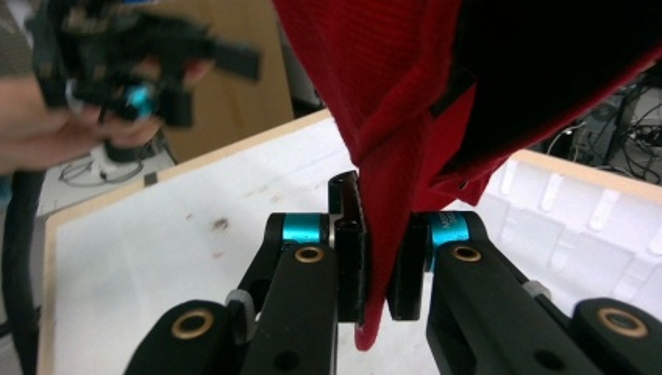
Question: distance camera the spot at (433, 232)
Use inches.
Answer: It's 3.4 inches away.

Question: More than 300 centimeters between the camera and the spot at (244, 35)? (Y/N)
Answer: N.

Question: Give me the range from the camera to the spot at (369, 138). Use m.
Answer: Roughly 0.077 meters.

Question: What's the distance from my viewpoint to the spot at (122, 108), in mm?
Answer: Looks like 184 millimeters.

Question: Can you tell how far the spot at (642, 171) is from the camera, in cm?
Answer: That's 138.7 centimeters.

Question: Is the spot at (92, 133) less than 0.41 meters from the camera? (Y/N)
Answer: Y.

